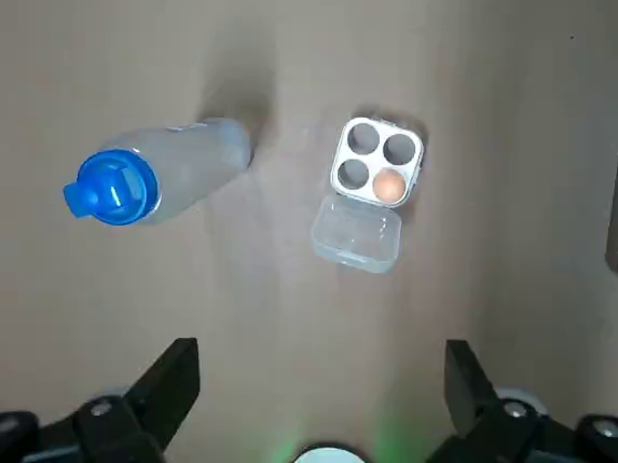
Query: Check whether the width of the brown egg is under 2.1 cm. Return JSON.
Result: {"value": false}
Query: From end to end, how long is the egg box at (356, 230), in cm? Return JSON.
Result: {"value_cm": 18.1}
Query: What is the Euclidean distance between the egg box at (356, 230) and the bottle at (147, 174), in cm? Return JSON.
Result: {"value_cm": 24.9}
